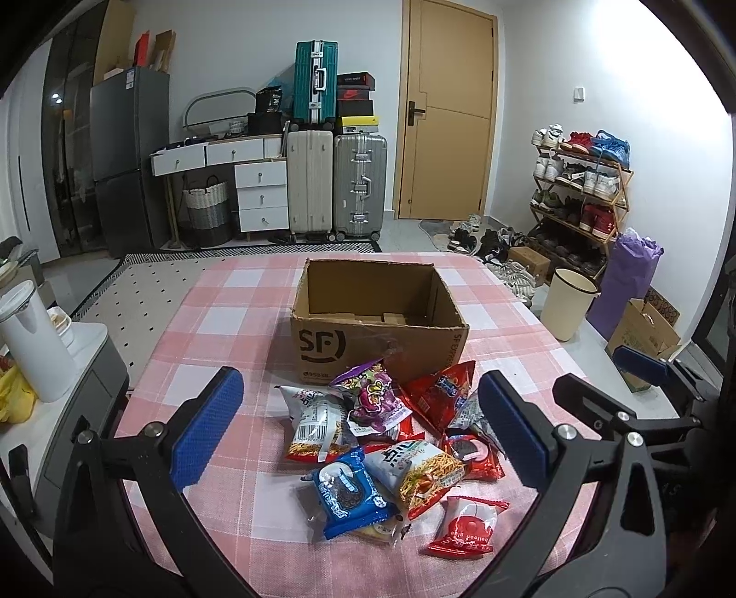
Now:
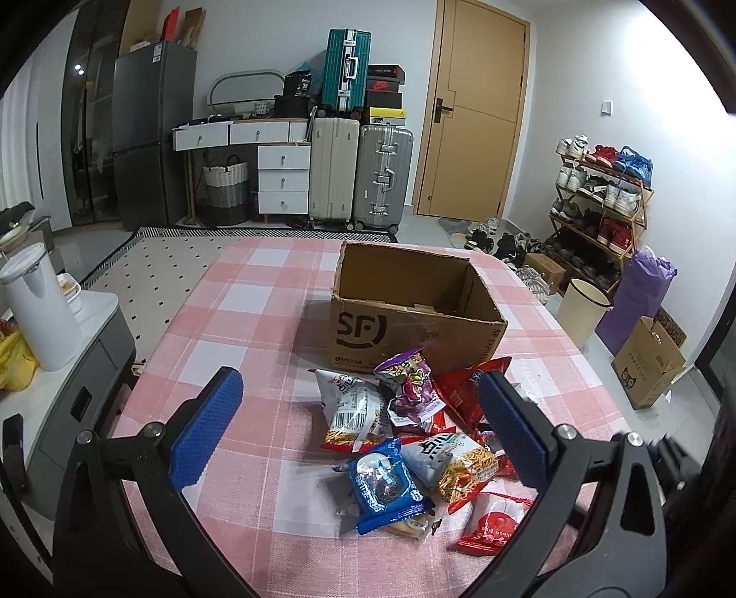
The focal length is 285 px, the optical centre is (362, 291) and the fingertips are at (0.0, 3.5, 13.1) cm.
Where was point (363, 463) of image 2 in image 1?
[326, 472]
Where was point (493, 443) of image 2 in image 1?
[462, 447]
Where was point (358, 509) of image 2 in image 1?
[325, 516]
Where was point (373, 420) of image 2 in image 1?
[335, 431]
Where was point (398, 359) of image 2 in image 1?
[354, 371]
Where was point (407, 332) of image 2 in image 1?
[368, 344]
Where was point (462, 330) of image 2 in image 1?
[422, 338]
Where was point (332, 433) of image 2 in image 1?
[295, 445]
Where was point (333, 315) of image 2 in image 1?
[294, 333]
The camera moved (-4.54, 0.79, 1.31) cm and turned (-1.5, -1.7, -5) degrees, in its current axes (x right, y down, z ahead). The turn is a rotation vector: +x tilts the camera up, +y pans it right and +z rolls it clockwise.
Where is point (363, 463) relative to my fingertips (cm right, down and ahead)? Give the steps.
Match in image 1: (326, 472)
Lens distortion: too large to triangulate
Depth by eye ≈ 23.1 cm
Right of the camera ≈ 0.1 cm
Down from the camera ≈ 16.1 cm
Offset = (right, down, depth) − fingertips = (0.1, 16.1, 23.1) − (0.0, 3.5, 13.1) = (0.1, 12.6, 10.0) cm
Would the fingertips close on that exact spot? no
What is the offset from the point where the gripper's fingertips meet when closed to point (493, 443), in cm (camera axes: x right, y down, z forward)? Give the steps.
Match in image 1: (462, 447)
Lens distortion: too large to triangulate
Depth by eye ≈ 27.6 cm
Right of the camera ≈ 15.5 cm
Down from the camera ≈ 18.0 cm
Offset = (right, down, depth) − fingertips = (15.5, 18.0, 27.6) − (0.0, 3.5, 13.1) = (15.5, 14.5, 14.5) cm
Would the fingertips close on that exact spot? no
